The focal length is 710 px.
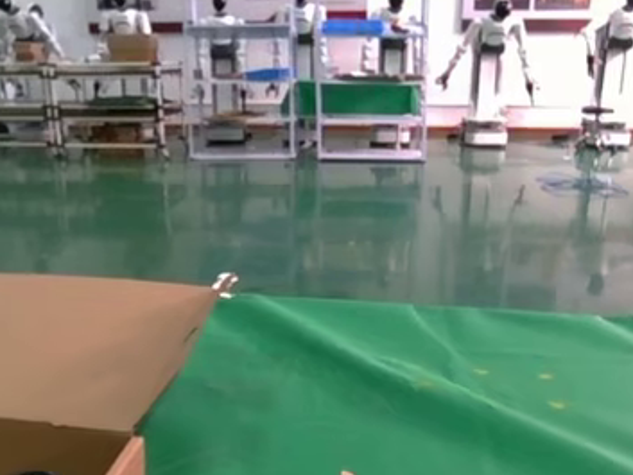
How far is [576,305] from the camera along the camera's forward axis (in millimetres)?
2840

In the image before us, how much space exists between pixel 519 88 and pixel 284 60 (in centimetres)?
191.4

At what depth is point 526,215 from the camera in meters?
4.089

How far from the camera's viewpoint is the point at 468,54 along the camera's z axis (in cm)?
566.6

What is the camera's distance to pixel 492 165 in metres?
5.300

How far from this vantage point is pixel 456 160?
5.425 metres

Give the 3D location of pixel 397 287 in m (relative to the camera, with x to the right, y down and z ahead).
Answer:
(0.343, 0.217, 3.003)

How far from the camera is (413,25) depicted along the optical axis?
16.754 feet

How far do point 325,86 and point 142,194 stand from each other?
1508 mm

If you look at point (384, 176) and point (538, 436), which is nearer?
point (538, 436)

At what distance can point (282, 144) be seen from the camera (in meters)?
5.553

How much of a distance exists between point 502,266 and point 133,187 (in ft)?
8.418

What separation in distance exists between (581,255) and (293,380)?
3114 millimetres

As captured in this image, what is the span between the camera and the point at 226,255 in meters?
3.421

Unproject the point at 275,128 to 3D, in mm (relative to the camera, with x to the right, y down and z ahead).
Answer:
(-322, -839, 5556)

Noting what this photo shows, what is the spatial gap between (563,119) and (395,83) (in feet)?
5.351

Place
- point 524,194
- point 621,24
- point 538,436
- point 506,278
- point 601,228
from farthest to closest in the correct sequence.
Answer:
point 621,24 > point 524,194 > point 601,228 > point 506,278 > point 538,436

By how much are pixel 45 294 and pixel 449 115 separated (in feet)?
18.005

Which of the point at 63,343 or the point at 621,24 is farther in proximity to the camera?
the point at 621,24

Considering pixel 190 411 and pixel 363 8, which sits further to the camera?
pixel 363 8

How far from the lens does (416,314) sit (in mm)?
750

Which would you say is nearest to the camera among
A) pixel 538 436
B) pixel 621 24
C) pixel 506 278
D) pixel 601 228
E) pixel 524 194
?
pixel 538 436

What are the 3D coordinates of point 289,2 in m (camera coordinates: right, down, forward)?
(-0.217, -1.862, 5.786)
